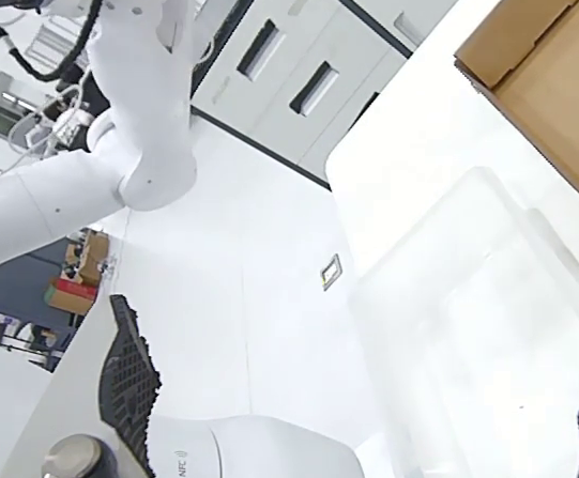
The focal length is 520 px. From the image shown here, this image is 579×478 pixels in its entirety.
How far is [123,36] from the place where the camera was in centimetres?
43.3

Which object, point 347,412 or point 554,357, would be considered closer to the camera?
point 554,357

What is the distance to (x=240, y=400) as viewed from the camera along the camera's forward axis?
2.50 metres

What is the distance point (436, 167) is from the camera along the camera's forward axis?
2.199ft

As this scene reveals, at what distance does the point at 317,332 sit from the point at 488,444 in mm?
1710

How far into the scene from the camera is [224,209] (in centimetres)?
372.4

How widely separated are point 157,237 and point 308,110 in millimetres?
3790

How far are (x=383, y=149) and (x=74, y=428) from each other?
0.77m

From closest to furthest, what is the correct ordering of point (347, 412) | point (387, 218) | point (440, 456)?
point (440, 456) < point (387, 218) < point (347, 412)

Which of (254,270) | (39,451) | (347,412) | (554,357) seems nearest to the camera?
(39,451)

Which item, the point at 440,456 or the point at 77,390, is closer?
the point at 77,390

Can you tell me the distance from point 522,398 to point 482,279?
0.14 m

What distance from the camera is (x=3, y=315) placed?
486.8cm

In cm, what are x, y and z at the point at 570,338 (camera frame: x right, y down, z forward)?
(23.1, 8.6, 39.7)

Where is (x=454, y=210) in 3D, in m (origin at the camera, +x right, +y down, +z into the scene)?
(0.146, -0.026, 0.468)

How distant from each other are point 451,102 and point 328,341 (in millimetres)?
1457

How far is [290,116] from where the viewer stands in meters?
1.21

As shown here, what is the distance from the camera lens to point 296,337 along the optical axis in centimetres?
225.4

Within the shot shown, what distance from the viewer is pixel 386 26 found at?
1096 millimetres

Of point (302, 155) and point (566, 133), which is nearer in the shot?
point (566, 133)

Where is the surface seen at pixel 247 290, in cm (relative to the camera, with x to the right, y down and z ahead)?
(-25.8, 29.1, 289.5)

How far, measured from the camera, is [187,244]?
4.12 m

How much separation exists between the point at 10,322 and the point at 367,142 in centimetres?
483.9
